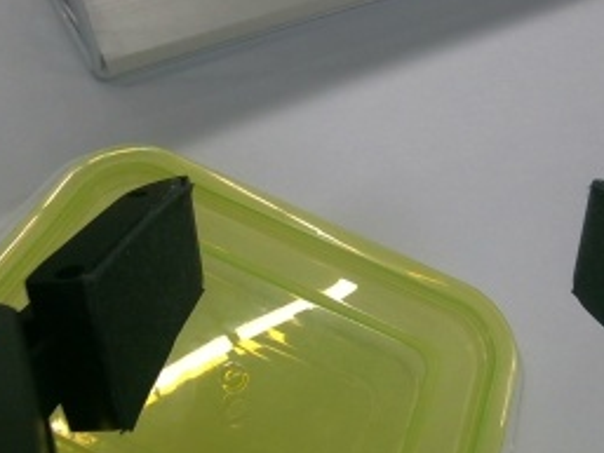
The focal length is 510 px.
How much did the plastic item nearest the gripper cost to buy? The photo doesn't show what it cost, so I can't tell.
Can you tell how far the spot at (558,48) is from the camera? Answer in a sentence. The camera sees the spot at (558,48) at a depth of 296 millimeters.
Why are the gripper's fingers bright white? The gripper's fingers are actually black, not white.
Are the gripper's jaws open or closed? They are open.
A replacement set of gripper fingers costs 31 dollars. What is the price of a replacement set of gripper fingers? 31 dollars
